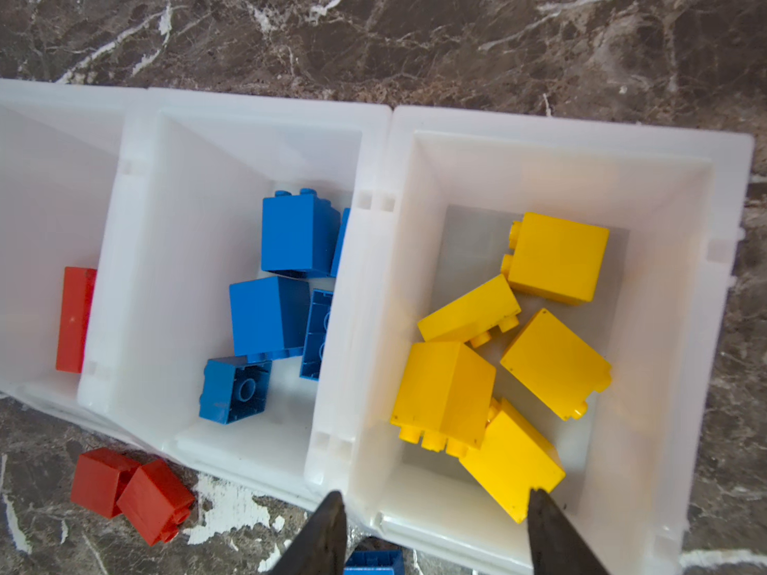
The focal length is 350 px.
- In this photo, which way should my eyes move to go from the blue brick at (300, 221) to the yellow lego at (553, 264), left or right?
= right
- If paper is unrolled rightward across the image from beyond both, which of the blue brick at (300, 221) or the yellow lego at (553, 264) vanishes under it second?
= the yellow lego
